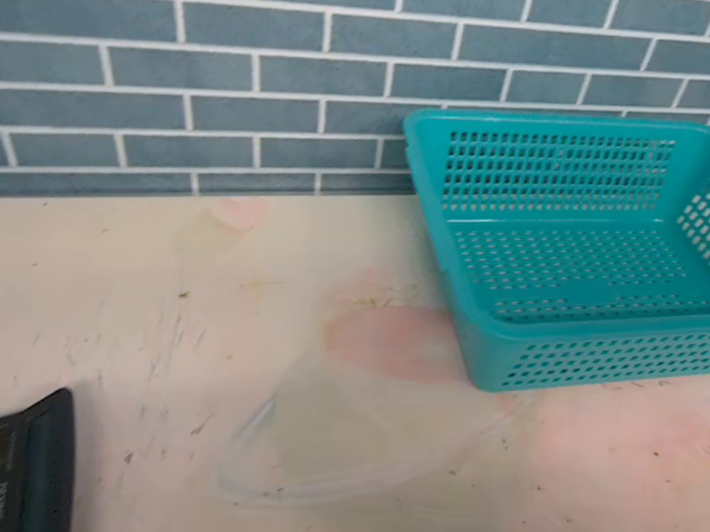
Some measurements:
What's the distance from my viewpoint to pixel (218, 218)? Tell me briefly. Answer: Along the camera's viewing axis, pixel (218, 218) is 22.7 inches out.
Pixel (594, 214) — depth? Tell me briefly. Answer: Relative to the camera, pixel (594, 214) sits at a depth of 24.1 inches.
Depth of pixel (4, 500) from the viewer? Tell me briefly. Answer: The camera is separated from pixel (4, 500) by 14.1 inches.
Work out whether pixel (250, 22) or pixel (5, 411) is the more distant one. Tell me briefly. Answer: Of the two, pixel (250, 22) and pixel (5, 411), the farther is pixel (250, 22).
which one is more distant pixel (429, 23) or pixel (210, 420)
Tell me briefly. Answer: Out of pixel (429, 23) and pixel (210, 420), the one further from the camera is pixel (429, 23).
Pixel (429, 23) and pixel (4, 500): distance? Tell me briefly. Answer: Pixel (4, 500) lies at a distance from pixel (429, 23) of about 17.9 inches.
